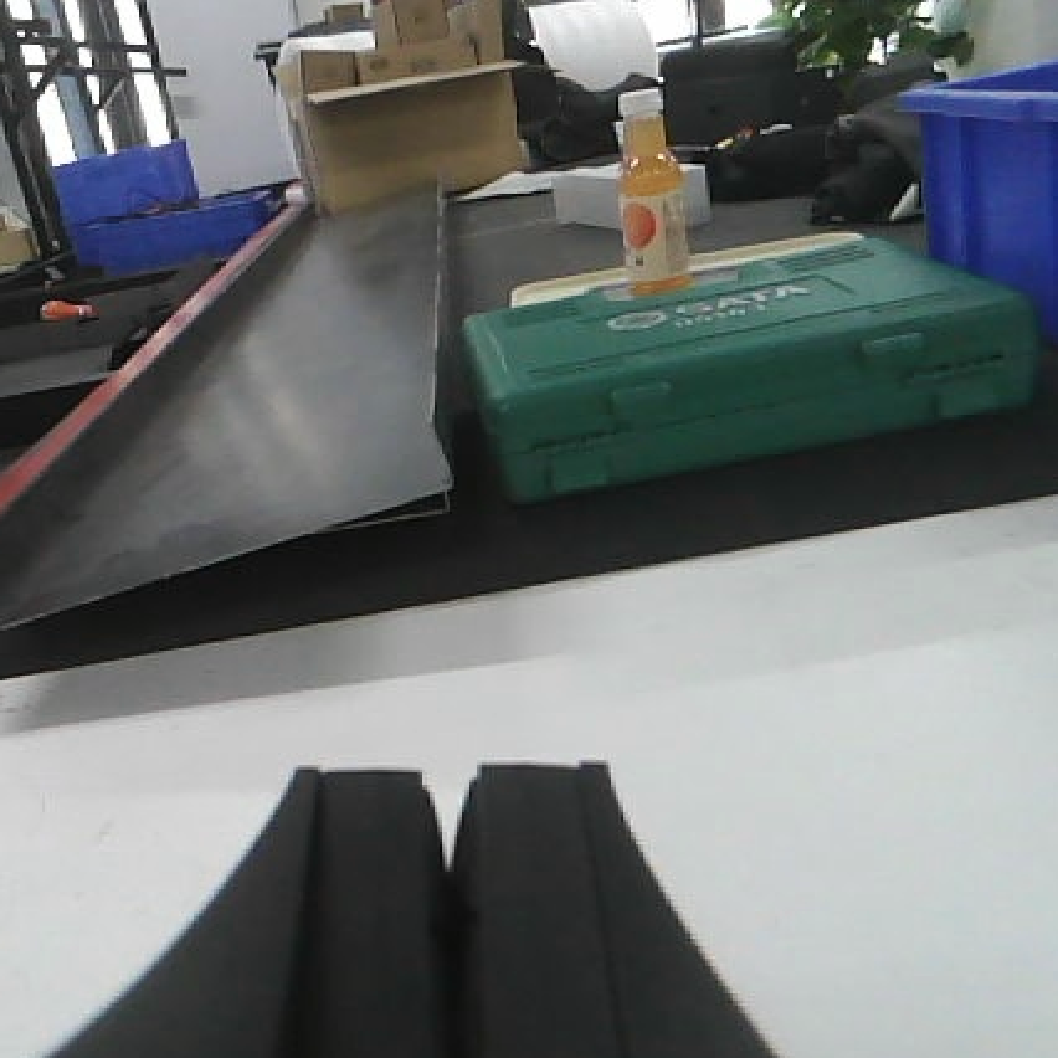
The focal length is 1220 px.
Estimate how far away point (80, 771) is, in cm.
64.7
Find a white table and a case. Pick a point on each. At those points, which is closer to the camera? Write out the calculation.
White table: pixel (925, 718), depth ≈ 55.0 cm
Case: pixel (748, 358), depth ≈ 76.0 cm
Depths: 55.0 < 76.0
Closer to the camera: white table
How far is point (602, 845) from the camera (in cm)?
10.4
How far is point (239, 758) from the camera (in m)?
0.629
